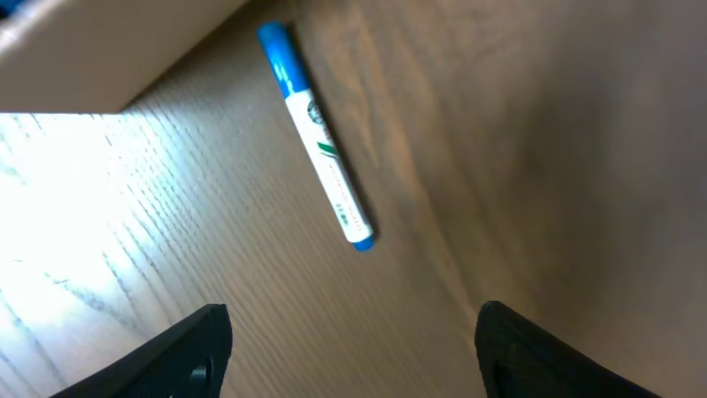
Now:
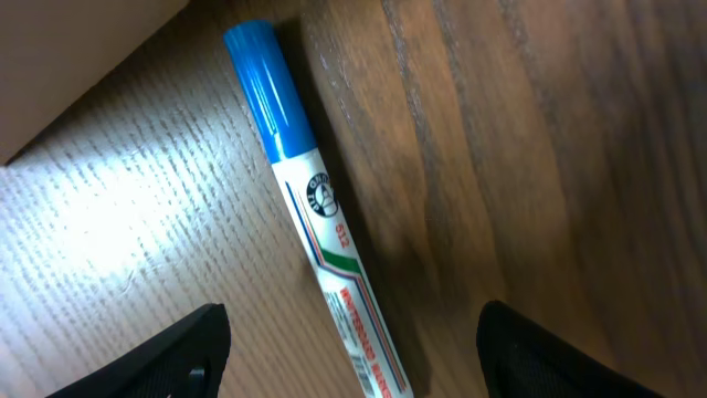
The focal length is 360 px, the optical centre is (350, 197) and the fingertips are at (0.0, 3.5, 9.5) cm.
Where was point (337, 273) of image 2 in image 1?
[325, 154]
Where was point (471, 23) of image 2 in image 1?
[381, 22]
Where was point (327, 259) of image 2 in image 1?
[320, 146]
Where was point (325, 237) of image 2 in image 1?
[318, 134]
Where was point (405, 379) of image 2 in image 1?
[366, 219]
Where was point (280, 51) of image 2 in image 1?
[286, 38]
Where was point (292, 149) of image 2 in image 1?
[297, 88]
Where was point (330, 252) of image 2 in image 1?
[321, 143]
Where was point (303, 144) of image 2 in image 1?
[302, 85]
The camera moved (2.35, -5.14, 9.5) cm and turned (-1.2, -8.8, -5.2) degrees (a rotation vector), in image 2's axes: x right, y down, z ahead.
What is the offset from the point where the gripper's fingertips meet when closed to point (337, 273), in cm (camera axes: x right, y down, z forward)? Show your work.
Match in image 1: (325, 154)
Lens distortion: small
Without the rotation = (325, 154) rotated by (1.2, 8.8, 5.2) degrees = (385, 147)
Disparity in y = 147 − 273 = -126 px
Pixels from centre = 147 − 197 = -50 px
Depth = (focal length × move down − pixels from centre × move ahead) ÷ disparity = (360 × (-5.14) − (-50) × 9.5) ÷ (-126) = (-1850.4 − (-475)) ÷ (-126) = -1375.4 ÷ (-126) = 10.9 cm
Right of the camera = (x − centre x) × depth ÷ focal length = (337 − 350) × 10.9 ÷ 360 = -0.4 cm
Down from the camera = (y − centre y) × depth ÷ focal length = (273 − 197) × 10.9 ÷ 360 = 2.3 cm
Offset = (right, down, depth) − fingertips = (-0.4, 2.3, 10.9) − (0.0, 3.5, 9.5) = (-0.4, -1.2, 1.4) cm
Between the fingers? no
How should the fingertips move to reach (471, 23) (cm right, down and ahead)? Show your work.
Match in image 1: (381, 22)
Lens distortion: small
Without the rotation = (381, 22) rotated by (1.2, 8.8, 5.2) degrees = (455, 14)
Disparity in x = 455 − 471 = -16 px
Pixels from centre = 455 − 350 = 105 px
Depth = (focal length × move right − pixels from centre × move ahead) ÷ disparity = (360 × 2.35 − 105 × 9.5) ÷ (-16) = (846 − 997.5) ÷ (-16) = -151.5 ÷ (-16) = 9.5 cm
Right of the camera = (x − centre x) × depth ÷ focal length = (471 − 350) × 9.5 ÷ 360 = 3.2 cm
Down from the camera = (y − centre y) × depth ÷ focal length = (23 − 197) × 9.5 ÷ 360 = -4.6 cm
Offset = (right, down, depth) − fingertips = (3.2, -4.6, 9.5) − (0.0, 3.5, 9.5) = (3.2, -8.1, 0.0) cm
Between the fingers? no
